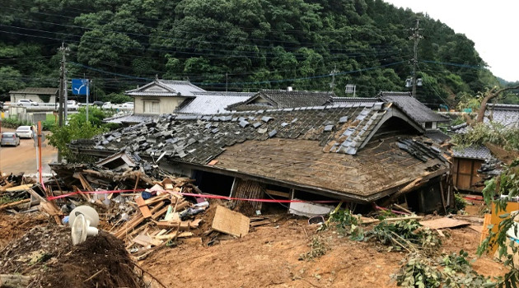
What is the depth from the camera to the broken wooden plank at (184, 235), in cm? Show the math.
Edge pixels: (177, 236), (193, 233)
True span across the view ≈ 39.9 cm
Span in the image = √((193 − 177)² + (236 − 233)²) = 16 px
Focal length ≈ 380 px
Distance from the camera = focal length × true span / span in the image = 380 × 39.9 / 16 = 947.6 cm
